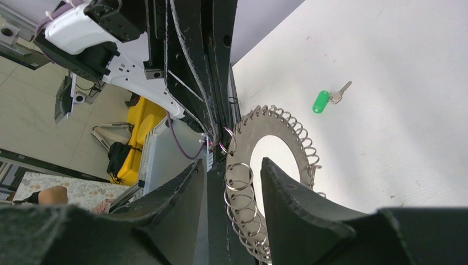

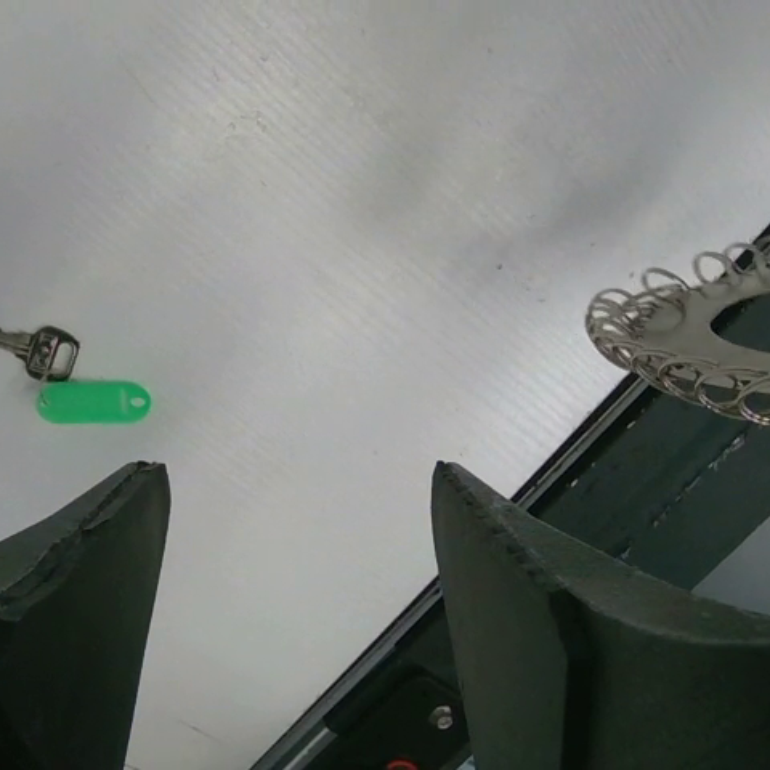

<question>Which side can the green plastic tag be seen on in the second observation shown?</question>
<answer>Left</answer>
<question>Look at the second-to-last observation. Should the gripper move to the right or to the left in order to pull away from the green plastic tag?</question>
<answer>Left</answer>
